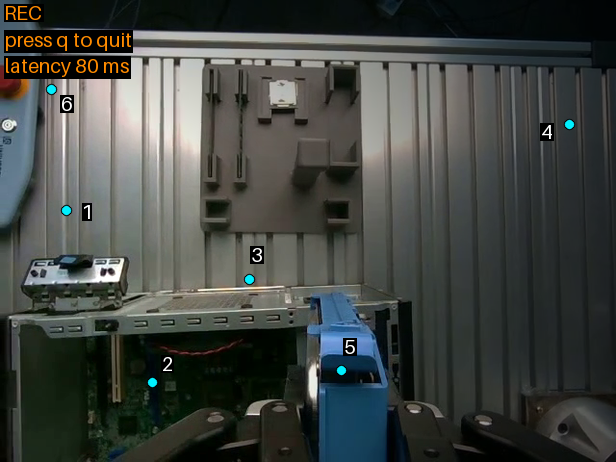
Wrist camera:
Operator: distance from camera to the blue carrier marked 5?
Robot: 4.5 in.
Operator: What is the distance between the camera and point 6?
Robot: 19.0 in.
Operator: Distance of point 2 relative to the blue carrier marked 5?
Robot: 16.6 in.
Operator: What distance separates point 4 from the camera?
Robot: 20.9 in.
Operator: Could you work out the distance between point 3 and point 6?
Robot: 13.9 in.
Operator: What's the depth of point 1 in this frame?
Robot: 18.9 in.
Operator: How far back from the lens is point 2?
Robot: 18.1 in.
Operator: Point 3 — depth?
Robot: 19.4 in.
